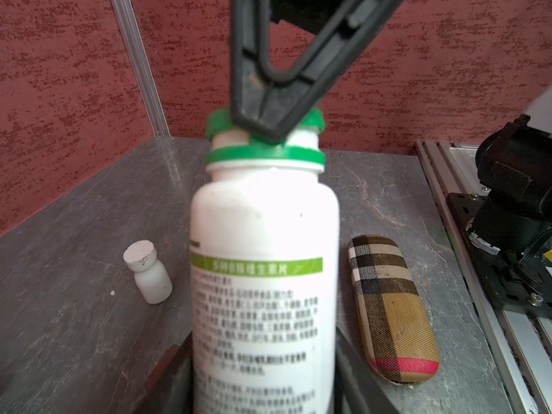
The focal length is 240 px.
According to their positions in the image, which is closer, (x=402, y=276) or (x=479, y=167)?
(x=402, y=276)

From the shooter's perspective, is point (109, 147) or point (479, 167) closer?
point (479, 167)

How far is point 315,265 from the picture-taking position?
0.219 feet

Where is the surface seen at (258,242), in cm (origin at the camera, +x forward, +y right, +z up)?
(6.2, -0.5, -0.8)

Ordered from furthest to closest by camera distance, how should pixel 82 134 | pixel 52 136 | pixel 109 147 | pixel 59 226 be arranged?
pixel 109 147 → pixel 82 134 → pixel 52 136 → pixel 59 226

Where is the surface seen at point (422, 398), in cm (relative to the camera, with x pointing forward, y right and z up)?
(21.8, 12.8, -15.7)

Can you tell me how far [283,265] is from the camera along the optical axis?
6.3cm

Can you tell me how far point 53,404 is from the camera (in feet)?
0.700

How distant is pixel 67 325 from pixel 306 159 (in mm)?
356

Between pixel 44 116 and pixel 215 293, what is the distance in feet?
2.013

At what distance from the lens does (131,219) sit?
41.2cm

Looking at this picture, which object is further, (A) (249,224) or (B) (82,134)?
(B) (82,134)

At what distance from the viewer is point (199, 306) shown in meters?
0.070

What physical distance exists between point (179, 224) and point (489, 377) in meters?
0.413

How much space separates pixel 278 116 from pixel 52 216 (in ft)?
1.828

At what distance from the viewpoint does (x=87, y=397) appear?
0.217 meters

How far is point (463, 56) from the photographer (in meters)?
0.487

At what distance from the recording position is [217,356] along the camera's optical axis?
66mm

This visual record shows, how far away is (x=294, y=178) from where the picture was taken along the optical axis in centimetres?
6.7

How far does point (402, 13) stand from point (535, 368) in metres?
0.540

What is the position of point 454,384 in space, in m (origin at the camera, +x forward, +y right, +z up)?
(0.226, 0.160, -0.150)

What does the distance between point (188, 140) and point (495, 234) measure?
2.166 feet

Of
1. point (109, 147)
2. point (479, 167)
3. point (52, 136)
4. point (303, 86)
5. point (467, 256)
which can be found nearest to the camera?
point (303, 86)
